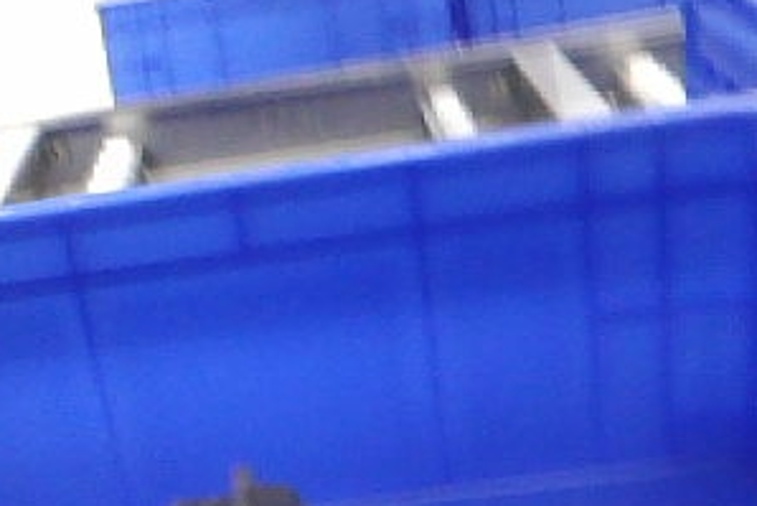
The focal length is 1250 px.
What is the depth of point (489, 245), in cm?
49.7
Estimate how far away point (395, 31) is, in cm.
154.1
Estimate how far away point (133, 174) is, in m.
1.11
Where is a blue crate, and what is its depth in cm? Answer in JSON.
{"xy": [638, 408], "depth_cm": 52.4}
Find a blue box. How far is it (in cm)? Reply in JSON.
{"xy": [255, 31], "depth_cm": 154.4}
